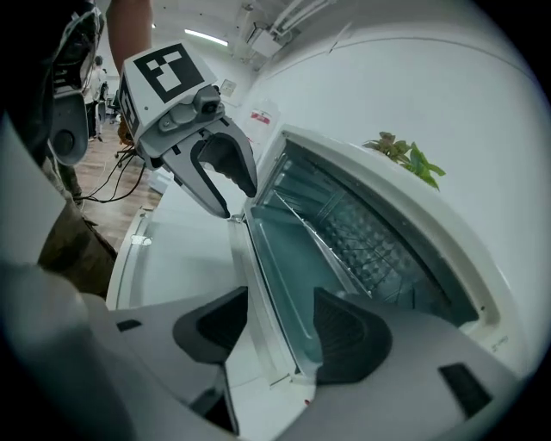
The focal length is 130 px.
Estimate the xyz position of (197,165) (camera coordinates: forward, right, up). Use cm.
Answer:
(12.3, -8.5, 6.2)

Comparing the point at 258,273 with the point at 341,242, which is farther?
the point at 341,242

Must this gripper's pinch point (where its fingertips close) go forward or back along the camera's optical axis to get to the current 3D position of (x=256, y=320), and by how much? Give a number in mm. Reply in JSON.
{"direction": "forward", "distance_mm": 63}

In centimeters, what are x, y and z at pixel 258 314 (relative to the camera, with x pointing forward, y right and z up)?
(17.5, -2.7, -14.2)

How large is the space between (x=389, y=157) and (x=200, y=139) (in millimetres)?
276

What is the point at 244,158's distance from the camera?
16.0cm

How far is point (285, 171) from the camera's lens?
10.39 inches

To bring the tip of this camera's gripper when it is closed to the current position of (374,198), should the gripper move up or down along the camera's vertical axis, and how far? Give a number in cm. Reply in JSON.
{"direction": "up", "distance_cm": 7.6}

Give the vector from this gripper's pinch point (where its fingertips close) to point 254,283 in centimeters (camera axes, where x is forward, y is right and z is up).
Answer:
(10.5, -3.1, -5.3)

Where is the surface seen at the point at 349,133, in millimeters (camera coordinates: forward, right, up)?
(515, 355, 433)

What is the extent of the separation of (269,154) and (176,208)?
0.252 meters

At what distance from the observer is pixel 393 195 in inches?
3.07

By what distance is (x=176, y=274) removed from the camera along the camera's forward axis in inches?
6.98

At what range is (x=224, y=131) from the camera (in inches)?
5.27

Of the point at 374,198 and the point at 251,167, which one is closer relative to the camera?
the point at 374,198

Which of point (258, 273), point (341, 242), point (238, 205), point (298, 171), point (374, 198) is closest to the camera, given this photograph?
point (374, 198)

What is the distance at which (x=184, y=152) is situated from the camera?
11.0 cm

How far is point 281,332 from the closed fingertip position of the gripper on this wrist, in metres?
0.131

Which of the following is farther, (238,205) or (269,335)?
(238,205)

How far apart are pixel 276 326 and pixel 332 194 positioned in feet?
1.177

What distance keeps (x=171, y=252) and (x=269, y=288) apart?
0.618 feet

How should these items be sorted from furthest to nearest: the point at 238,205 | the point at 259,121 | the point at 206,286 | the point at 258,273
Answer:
the point at 259,121, the point at 238,205, the point at 258,273, the point at 206,286

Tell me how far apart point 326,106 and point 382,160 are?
0.934 meters

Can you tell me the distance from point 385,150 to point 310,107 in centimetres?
97.1

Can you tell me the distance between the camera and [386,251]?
0.250 m

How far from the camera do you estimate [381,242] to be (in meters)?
0.263

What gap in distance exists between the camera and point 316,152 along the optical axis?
15.5 centimetres
